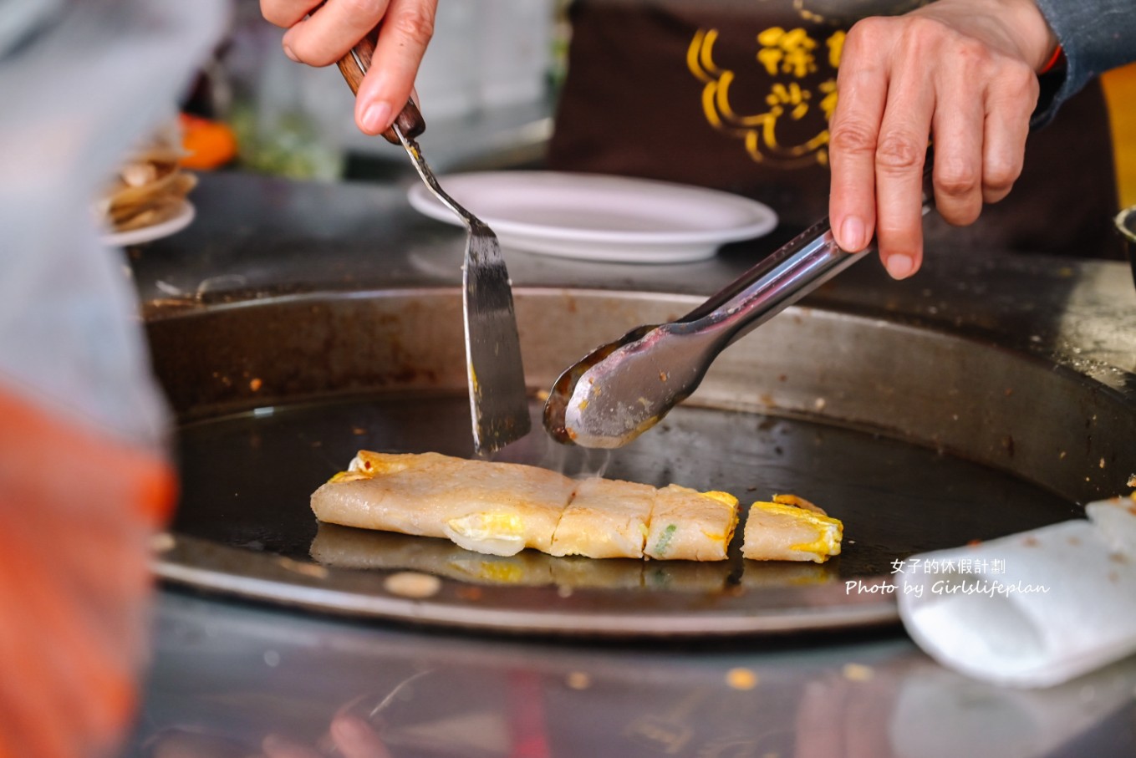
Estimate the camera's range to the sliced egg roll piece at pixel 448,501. about 700 millimetres
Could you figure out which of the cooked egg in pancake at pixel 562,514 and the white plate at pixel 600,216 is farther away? the white plate
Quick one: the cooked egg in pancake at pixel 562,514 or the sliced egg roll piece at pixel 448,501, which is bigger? the cooked egg in pancake
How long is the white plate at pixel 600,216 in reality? about 207 millimetres
